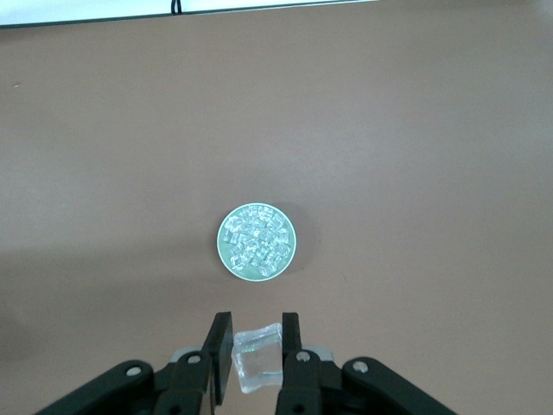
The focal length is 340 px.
distance from camera to the surface at (193,383)? Round it.
Answer:
I'd say 0.10 m.
How far away from the viewer does the surface at (147,371) sit? Round it.
Answer:
Close to 0.11 m.
Work out how far the surface at (430,182) is from the camera's viewpoint. Round it.
Answer:
Roughly 0.62 m.
I'd like the distance from the camera to the surface at (171,289). Round it.
Answer:
0.62 m.
In this picture, how far from the camera is the surface at (112,141)? Round it.
Answer:
The camera is 0.61 m from the surface at (112,141).
What's the range from the camera to the surface at (499,52)? Round it.
Answer:
Looks like 0.62 m.
Can you tell how far the surface at (374,181) is from the camera? Round it.
Answer:
About 0.62 m.
